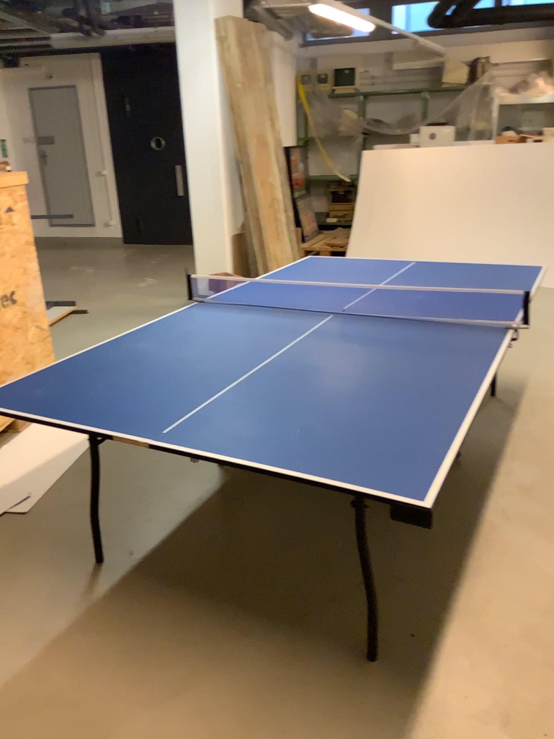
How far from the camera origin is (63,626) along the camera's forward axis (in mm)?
2031

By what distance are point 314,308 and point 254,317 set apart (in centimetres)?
27

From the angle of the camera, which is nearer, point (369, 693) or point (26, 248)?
point (369, 693)

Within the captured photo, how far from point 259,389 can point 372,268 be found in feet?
4.43

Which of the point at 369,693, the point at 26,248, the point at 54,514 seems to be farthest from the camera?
the point at 26,248

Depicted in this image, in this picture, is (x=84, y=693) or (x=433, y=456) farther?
(x=84, y=693)

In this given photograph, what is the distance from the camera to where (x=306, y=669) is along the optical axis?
183cm

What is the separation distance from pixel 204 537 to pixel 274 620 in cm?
55

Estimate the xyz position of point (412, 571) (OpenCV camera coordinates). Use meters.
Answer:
(0.50, 0.77, 2.22)

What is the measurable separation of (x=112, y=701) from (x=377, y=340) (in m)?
1.50

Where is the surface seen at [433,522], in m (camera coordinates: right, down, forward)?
(0.65, 0.67, 2.53)

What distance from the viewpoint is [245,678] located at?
181 cm

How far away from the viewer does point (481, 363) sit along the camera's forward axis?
207cm

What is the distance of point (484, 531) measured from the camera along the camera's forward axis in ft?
7.97

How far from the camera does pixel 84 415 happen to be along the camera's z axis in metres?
1.79

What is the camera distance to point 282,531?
8.19 ft

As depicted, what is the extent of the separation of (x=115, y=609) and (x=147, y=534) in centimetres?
43

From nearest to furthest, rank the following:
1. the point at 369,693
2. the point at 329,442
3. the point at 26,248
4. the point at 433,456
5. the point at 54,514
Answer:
the point at 433,456 → the point at 329,442 → the point at 369,693 → the point at 54,514 → the point at 26,248

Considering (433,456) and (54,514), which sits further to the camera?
(54,514)

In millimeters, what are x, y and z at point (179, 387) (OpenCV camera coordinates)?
(-317, 83, 1997)

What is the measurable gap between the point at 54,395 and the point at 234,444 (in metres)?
0.70

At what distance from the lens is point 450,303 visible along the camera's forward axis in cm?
268

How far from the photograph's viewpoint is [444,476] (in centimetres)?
269
